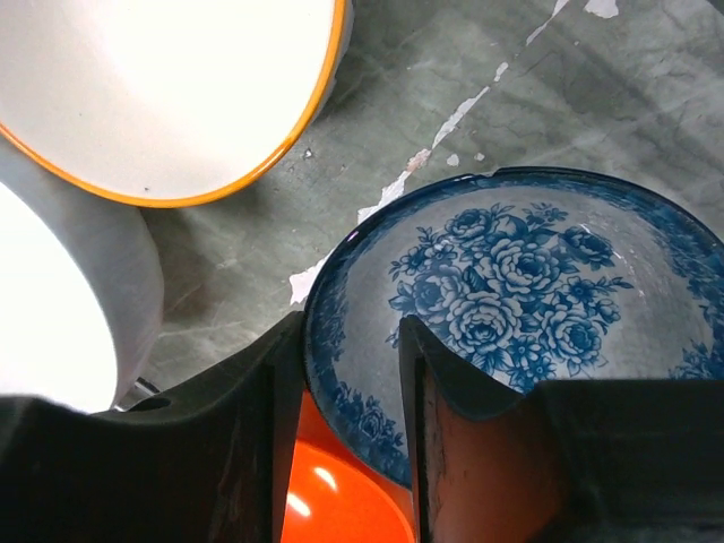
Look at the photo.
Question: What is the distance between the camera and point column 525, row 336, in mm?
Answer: Roughly 167 mm.

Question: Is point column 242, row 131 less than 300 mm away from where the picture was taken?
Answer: Yes

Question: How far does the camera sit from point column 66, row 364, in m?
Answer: About 0.152 m from the camera.

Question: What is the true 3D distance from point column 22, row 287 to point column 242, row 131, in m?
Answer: About 0.086 m apart.

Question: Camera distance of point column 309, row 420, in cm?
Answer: The depth is 16.0 cm.

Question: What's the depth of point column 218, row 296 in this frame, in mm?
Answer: The depth is 202 mm.

